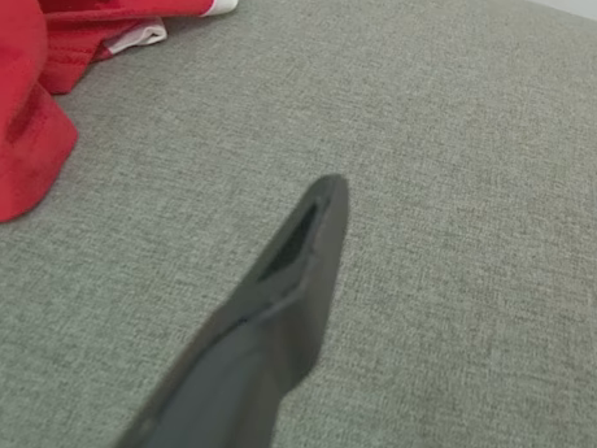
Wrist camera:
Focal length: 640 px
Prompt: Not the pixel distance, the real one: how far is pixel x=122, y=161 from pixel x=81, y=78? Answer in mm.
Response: Estimated: 54 millimeters.

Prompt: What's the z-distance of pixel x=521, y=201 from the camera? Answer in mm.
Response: About 232 millimeters from the camera.

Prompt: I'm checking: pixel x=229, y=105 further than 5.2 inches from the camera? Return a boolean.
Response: True

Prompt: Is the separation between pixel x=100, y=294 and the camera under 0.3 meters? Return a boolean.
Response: True

